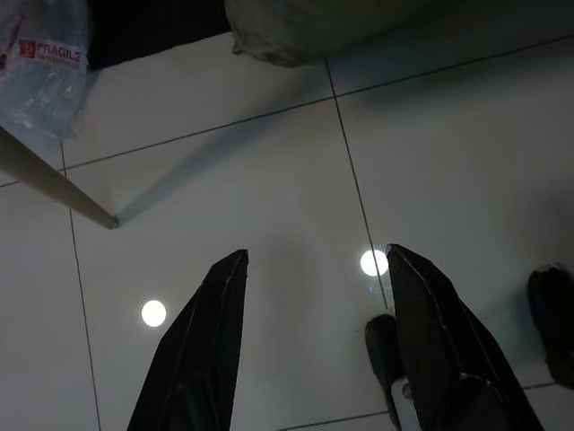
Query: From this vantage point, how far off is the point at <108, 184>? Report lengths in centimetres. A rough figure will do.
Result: 70
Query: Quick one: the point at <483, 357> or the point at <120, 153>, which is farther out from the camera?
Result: point at <120, 153>
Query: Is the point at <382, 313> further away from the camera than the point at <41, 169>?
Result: Yes
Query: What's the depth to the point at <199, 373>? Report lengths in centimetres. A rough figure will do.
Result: 7
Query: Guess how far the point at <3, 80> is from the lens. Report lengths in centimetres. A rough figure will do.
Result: 68
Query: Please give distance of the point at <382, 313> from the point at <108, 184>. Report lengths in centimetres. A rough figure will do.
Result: 57
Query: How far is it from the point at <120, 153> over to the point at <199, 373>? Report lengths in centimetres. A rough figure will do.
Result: 75
